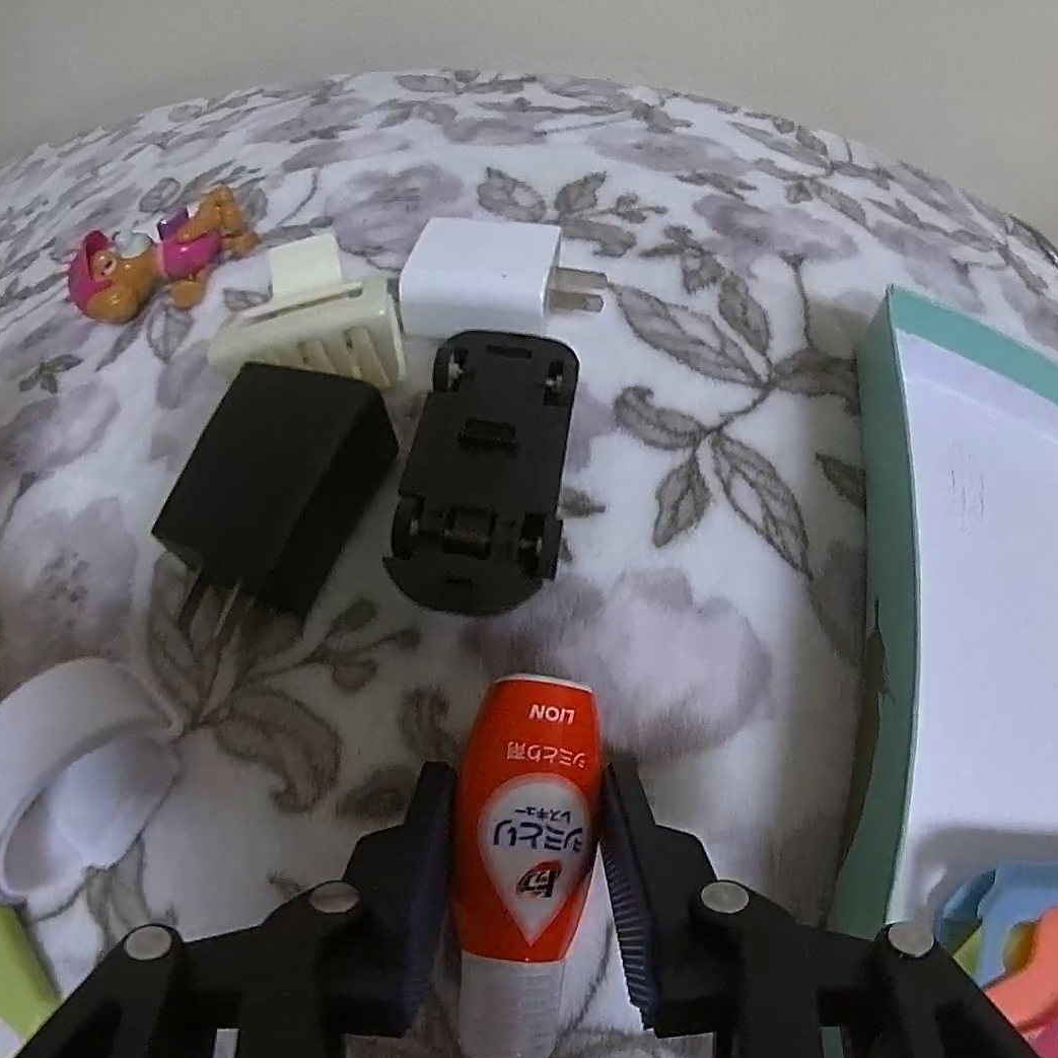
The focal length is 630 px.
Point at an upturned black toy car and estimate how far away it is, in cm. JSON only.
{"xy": [485, 472], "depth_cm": 13.0}
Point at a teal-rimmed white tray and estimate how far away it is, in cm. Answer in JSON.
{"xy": [878, 553], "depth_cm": 13.2}
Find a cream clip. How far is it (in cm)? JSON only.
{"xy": [323, 322], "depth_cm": 14.2}
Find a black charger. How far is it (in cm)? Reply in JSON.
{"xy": [276, 493], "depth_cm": 12.4}
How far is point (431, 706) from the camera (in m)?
0.132
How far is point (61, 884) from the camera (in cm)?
11.4
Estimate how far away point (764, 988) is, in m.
0.058
